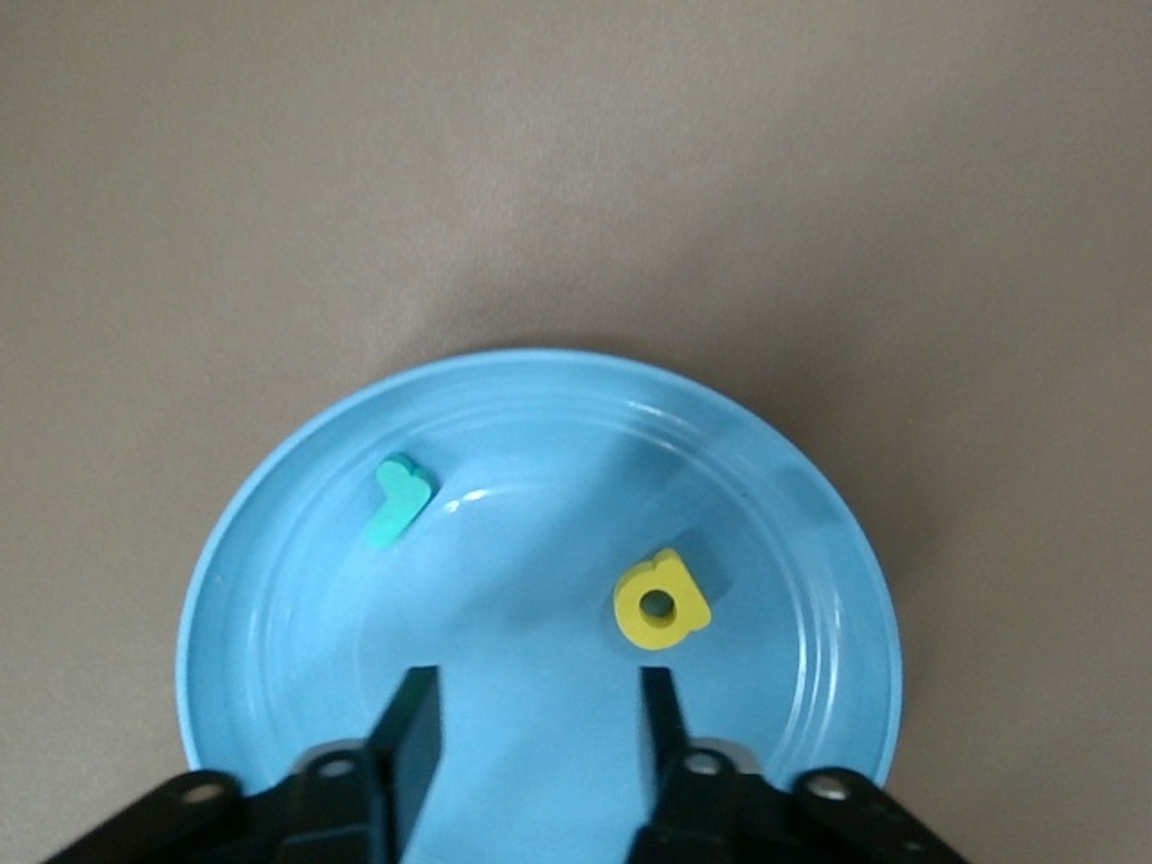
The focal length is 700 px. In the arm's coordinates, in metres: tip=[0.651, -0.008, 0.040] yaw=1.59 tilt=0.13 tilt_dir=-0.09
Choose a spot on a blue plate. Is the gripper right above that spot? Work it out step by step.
Blue plate: pixel (578, 463)
Going straight down, the gripper lands at: (548, 618)
Error right in the image ≈ 0.010 m
Error up in the image ≈ 0.047 m
Image right, in the arm's axes = (cos(yaw), sin(yaw)) = (cos(1.59), sin(1.59)) = (-0.019, 1.000)
Image up, in the arm's axes = (-sin(yaw), cos(yaw)) = (-1.000, -0.019)
Move = error right × image right + error up × image up = 0.010 × (-0.019, 1.000) + 0.047 × (-1.000, -0.019) = (-0.047, 0.009) m
Goal = tip + move = (0.651, -0.008) + (-0.047, 0.009) = (0.604, 0.001) m
Distance to move = √((-0.047)² + 0.009²) = 0.048 m
Lined up (within 0.02 m)? 0.048 ≥ 0.02, so no
